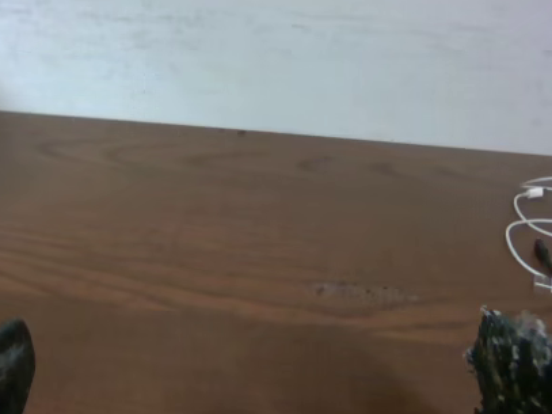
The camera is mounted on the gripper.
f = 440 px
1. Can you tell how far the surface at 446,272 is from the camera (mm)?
Approx. 388mm
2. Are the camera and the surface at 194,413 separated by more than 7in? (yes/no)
Yes
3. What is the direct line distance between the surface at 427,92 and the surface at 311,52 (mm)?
Approx. 160mm
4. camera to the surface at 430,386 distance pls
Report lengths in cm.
Approx. 29cm
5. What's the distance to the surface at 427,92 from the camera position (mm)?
Approx. 581mm
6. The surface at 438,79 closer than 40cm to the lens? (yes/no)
No
